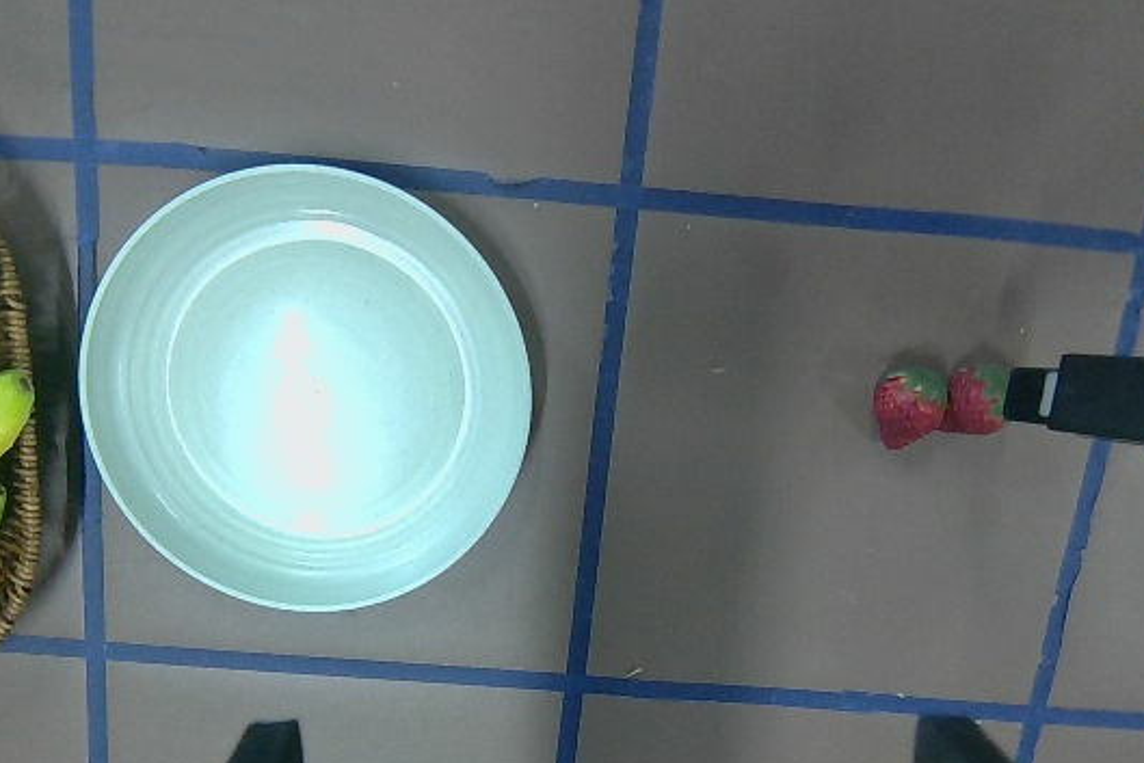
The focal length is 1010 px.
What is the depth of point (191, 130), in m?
0.44
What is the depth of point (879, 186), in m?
0.45
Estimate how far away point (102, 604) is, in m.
0.49
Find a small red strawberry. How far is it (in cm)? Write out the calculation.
Position in the image: (909, 398)
Opposite edges: (910, 366), (910, 442)
Apparent span = 442 − 366 = 76 px
True span ≈ 3.4 cm
Distance from the camera = focal length × true span ÷ apparent span = 1010 × 3.4 ÷ 76 = 45.2 cm
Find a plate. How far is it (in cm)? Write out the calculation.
Position in the image: (308, 372)
Opposite edges: (100, 285), (510, 490)
Apparent span = √((510 − 100)² + (490 − 285)²) = 458 px
True span ≈ 19.7 cm
Distance from the camera = focal length × true span ÷ apparent span = 1010 × 19.7 ÷ 458 = 43.4 cm
